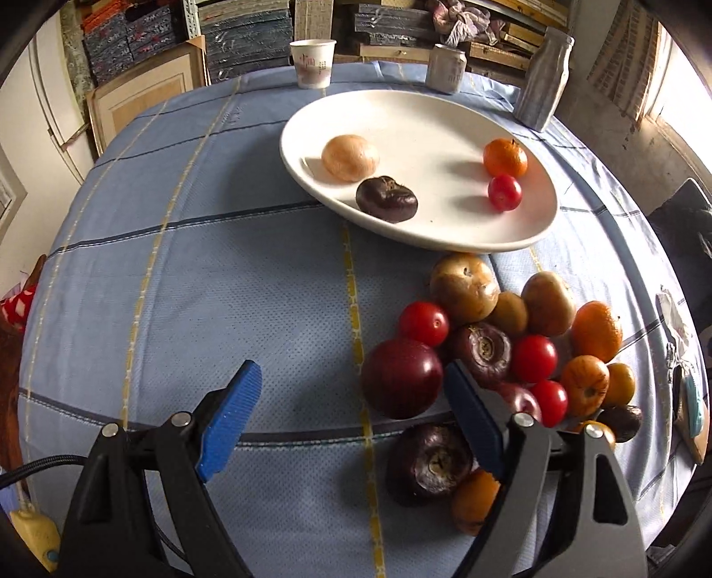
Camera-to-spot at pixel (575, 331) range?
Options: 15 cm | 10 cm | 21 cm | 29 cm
15 cm
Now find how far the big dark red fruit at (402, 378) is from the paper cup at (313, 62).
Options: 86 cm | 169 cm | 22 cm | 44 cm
44 cm
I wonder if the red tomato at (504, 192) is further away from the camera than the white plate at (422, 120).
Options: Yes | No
No
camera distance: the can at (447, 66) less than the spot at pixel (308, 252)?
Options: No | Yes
No
